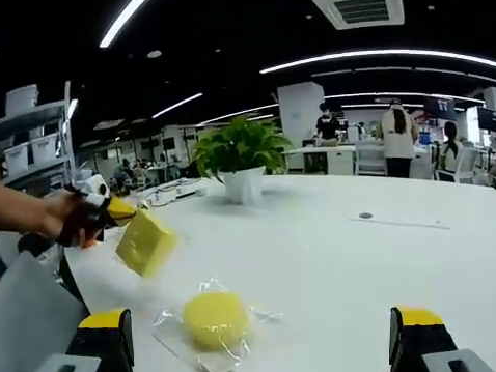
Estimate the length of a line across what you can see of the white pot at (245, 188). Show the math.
Actual size ≈ 13.7 cm
Edges: (226, 191), (262, 185)
Apparent size = √((262 - 226)² + (191 - 185)²) = 36 px
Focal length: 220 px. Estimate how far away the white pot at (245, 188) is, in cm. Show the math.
Depth = focal length × actual size / apparent size = 220 × 13.7 / 36 = 83.7 cm
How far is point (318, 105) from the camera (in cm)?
490.5
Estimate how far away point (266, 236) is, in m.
0.533
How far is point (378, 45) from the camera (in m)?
2.510
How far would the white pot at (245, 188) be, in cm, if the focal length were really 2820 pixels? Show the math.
Depth = focal length × actual size / apparent size = 2820 × 13.7 / 36 = 1073.2 cm
